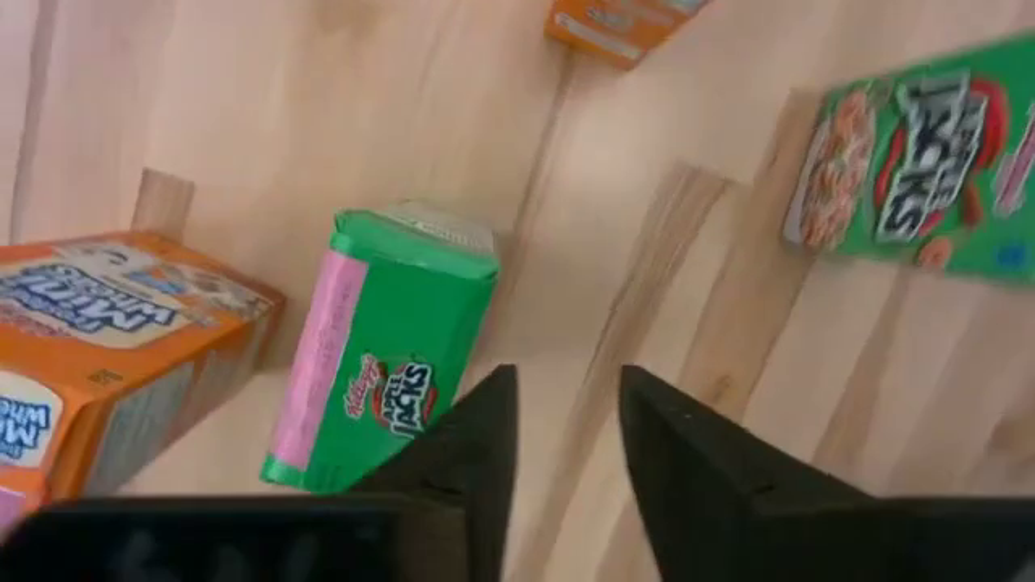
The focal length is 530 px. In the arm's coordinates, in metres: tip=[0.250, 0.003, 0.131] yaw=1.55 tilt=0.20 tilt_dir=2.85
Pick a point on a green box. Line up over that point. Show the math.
Green box: pixel (388, 350)
Where the gripper would land: (528, 290)
Error right in the picture ≈ -0.041 m
Error up in the picture ≈ 0.005 m (as if seen from straight overhead; perspective puts the point's pixel below the landing spot)
Picture right, in the arm's axes = (cos(yaw), sin(yaw)) = (cos(1.55), sin(1.55)) = (0.021, 1.000)
Picture up, in the arm's axes = (-sin(yaw), cos(yaw)) = (-1.000, 0.021)
Move = error right × picture right + error up × picture up = -0.041 × (0.021, 1.000) + 0.005 × (-1.000, 0.021) = (-0.006, -0.041) m
Target = tip + move = (0.250, 0.003) + (-0.006, -0.041) = (0.244, -0.038) m
Length of the move = √((-0.006)² + (-0.041)²) = 0.041 m
Lined up before the move (within 0.02 m)? 0.041 ≥ 0.02, so no
